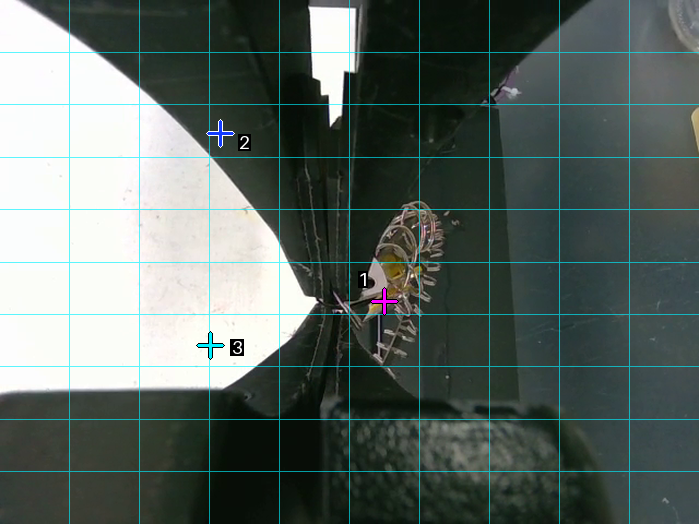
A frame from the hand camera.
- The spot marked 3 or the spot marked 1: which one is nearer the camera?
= spot marked 1
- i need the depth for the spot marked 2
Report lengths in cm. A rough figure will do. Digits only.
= 7
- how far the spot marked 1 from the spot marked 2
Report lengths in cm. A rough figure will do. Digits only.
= 12
